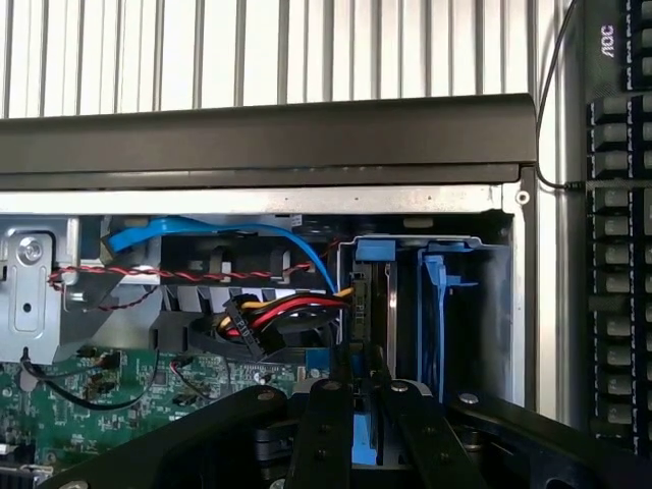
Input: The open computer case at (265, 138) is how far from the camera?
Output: ~16.3cm
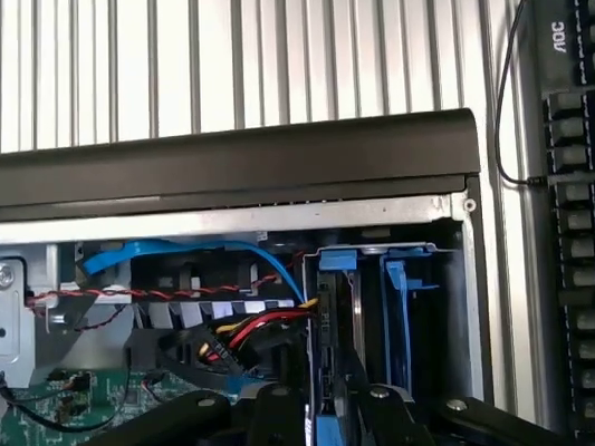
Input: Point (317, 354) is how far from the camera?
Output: ~20.4cm
